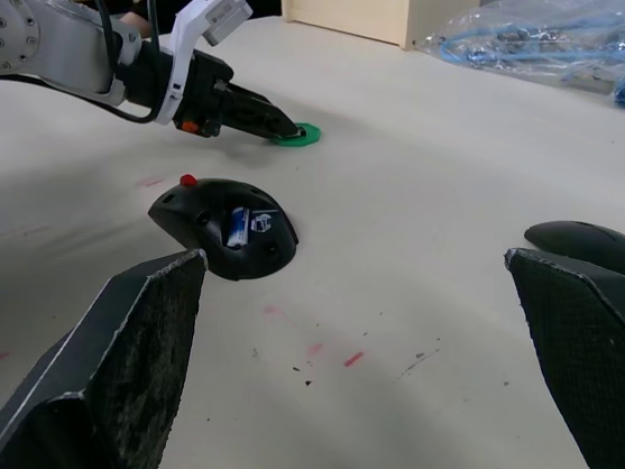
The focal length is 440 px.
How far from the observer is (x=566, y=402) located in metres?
0.080

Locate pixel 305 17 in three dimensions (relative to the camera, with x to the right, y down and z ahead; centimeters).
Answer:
(-1.3, -40.8, 81.9)

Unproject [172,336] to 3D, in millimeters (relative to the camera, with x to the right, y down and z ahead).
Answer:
(-25, 18, 80)

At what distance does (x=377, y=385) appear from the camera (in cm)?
19.1

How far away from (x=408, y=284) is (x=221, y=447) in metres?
0.128

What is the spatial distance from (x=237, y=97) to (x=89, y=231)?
15.3 centimetres

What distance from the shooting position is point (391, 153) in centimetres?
37.9

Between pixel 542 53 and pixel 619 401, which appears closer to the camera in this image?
pixel 619 401

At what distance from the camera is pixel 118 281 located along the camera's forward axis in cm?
7.3

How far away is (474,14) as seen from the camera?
0.645 meters

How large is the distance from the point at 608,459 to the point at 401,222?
0.230 meters

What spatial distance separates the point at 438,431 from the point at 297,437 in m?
0.055

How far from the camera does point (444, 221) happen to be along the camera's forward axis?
0.292m

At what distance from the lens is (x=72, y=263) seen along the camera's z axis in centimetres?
27.0

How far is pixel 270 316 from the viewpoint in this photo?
0.749 ft

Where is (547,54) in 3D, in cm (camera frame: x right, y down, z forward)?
(28.9, -22.2, 53.4)

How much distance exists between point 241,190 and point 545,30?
492 millimetres

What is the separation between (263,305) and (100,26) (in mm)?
227

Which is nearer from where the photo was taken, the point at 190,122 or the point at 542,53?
the point at 190,122

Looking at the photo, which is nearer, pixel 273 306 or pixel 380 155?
pixel 273 306

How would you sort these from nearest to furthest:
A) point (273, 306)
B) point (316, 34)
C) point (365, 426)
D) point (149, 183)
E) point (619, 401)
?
1. point (619, 401)
2. point (365, 426)
3. point (273, 306)
4. point (149, 183)
5. point (316, 34)

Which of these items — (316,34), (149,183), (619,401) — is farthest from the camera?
(316,34)

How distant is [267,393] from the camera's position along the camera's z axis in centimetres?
19.0
